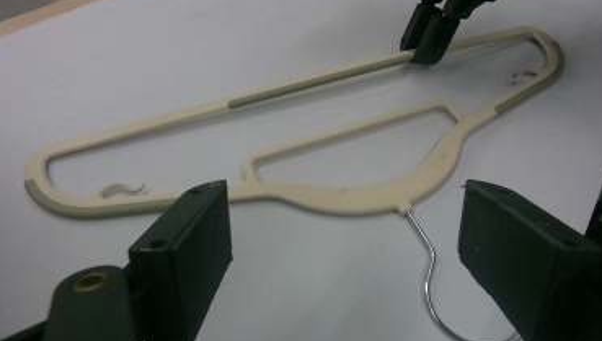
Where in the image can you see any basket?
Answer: Not in view.
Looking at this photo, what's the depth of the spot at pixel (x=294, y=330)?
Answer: 6 inches.
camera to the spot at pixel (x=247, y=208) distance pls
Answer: 8 inches.
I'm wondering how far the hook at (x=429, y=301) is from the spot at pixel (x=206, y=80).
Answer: 9 inches.
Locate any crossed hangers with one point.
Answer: No crossed hangers visible.
